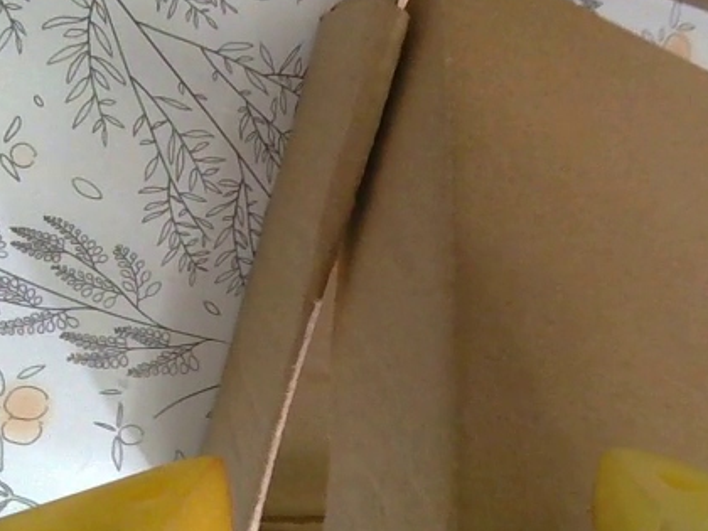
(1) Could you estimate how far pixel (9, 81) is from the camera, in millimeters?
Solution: Somewhere near 162 mm.
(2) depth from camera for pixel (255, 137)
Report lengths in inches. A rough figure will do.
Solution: Looks like 7 in.
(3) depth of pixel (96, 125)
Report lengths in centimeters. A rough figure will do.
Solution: About 17 cm.
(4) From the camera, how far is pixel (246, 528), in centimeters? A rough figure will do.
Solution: About 15 cm.
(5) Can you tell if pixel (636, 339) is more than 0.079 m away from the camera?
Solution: Yes.
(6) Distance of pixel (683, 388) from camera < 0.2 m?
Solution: Yes.
